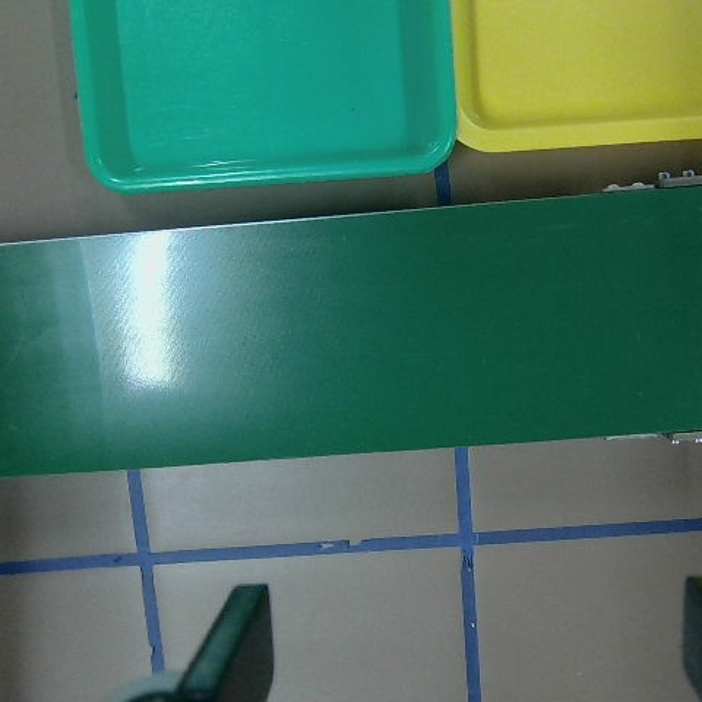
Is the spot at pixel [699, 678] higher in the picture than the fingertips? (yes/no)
No
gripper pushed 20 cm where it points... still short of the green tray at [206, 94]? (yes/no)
Yes
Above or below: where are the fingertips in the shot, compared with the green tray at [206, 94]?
Below
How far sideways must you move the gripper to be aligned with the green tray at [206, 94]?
Left: 16.2 cm
